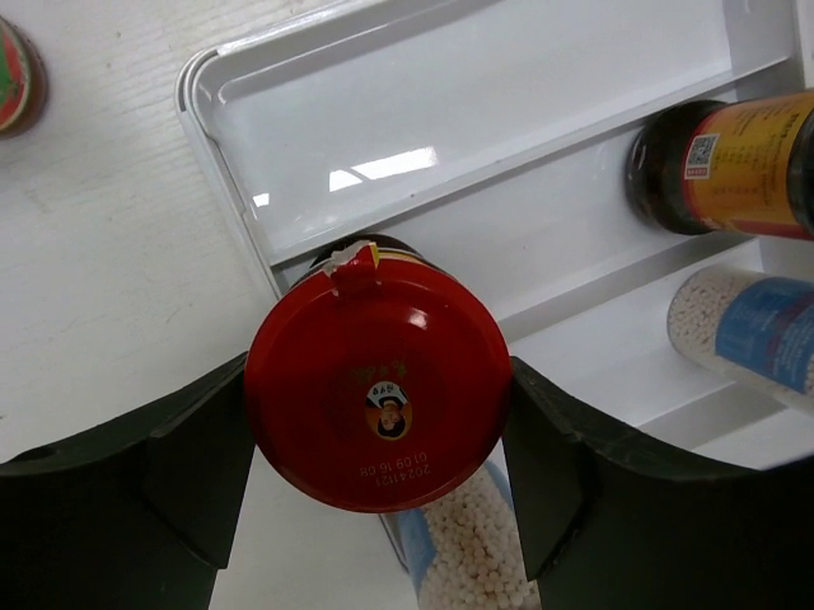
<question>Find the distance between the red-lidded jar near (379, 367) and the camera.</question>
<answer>11.6 cm</answer>
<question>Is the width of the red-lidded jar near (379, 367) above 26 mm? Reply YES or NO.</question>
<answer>YES</answer>
